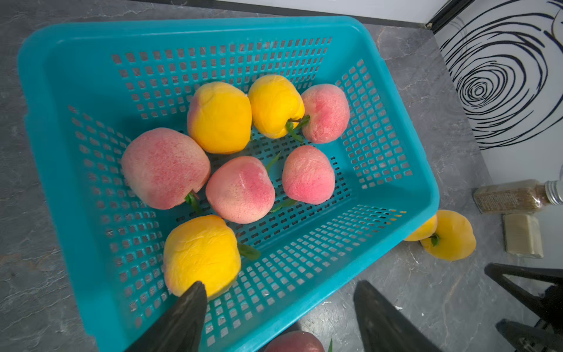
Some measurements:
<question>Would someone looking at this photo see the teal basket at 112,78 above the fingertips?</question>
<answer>yes</answer>
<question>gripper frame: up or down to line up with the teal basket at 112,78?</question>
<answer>up</answer>
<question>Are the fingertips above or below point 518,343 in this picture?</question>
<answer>above</answer>
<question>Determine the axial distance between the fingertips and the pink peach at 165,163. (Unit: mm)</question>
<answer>97</answer>
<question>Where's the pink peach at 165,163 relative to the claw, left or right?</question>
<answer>left</answer>
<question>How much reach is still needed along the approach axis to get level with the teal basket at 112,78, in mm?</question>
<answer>134</answer>
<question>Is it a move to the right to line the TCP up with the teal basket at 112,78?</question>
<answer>no</answer>
